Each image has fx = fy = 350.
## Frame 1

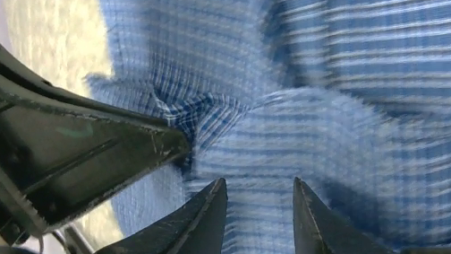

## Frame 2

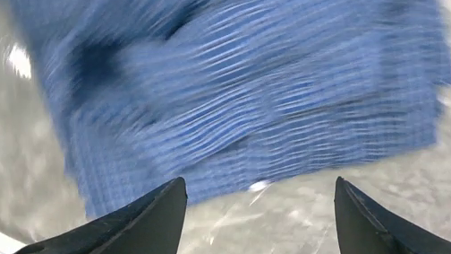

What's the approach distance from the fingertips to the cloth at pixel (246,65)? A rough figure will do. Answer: 11 cm
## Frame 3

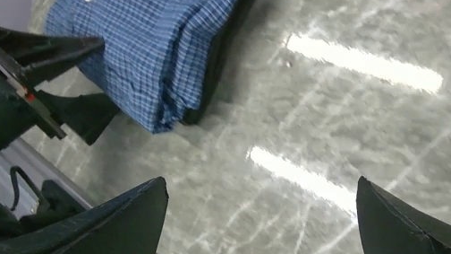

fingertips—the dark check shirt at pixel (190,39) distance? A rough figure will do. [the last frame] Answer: 21 cm
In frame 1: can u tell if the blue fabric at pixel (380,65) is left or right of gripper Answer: Right
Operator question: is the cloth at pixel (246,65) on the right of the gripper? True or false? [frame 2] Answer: False
